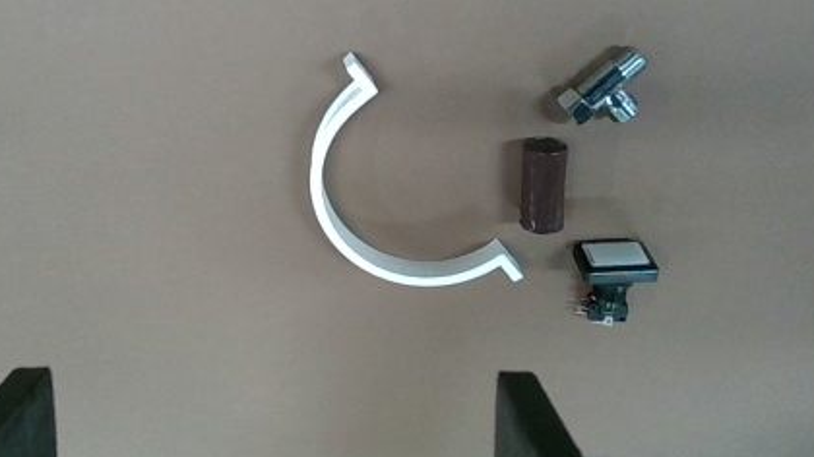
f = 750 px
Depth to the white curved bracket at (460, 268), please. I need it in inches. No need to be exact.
21
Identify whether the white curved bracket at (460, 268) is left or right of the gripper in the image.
right
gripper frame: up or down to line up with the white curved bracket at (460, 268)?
down
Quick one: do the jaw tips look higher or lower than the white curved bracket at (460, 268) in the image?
lower
